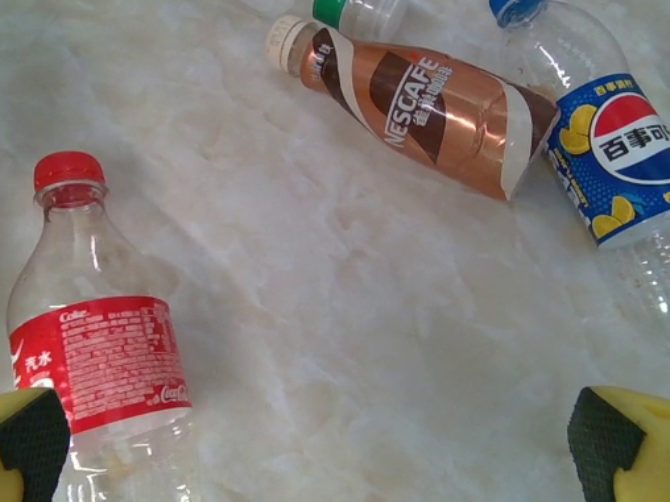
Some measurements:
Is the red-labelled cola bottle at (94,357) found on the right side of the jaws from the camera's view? No.
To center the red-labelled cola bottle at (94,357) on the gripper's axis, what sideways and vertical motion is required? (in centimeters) 8.1 cm to the left and 5.4 cm down.
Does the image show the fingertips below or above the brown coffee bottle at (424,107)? Below.
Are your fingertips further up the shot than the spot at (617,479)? Yes.
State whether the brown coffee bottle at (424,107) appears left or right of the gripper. Right.
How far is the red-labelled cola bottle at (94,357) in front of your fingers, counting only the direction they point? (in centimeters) Around 7.7 cm.
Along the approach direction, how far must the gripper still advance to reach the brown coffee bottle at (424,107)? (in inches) Around 7.3 in.
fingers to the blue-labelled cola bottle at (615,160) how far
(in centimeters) Around 22.6 cm.
